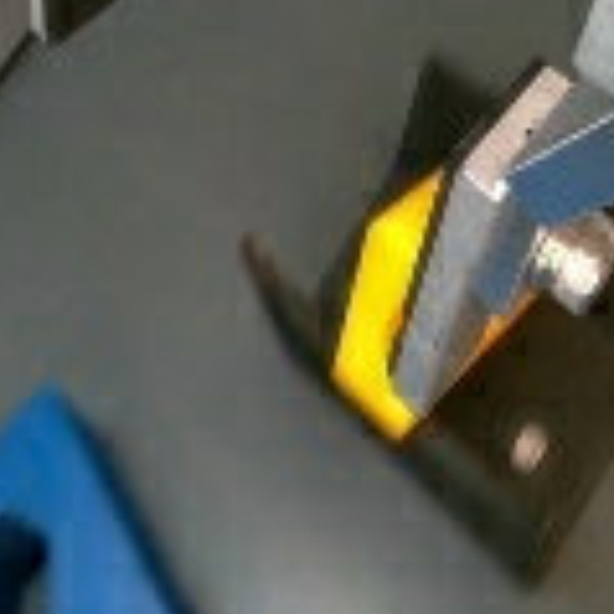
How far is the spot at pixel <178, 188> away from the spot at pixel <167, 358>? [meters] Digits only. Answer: 0.067
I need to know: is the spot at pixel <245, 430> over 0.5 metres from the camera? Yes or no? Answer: no
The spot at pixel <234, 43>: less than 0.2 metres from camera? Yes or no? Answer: no
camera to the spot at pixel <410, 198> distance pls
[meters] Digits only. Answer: 0.255
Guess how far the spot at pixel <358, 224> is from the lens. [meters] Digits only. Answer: 0.355
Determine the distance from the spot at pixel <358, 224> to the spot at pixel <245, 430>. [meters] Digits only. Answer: 0.082
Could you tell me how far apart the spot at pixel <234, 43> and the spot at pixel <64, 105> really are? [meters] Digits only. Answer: 0.095
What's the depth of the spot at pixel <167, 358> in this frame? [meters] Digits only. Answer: 0.361
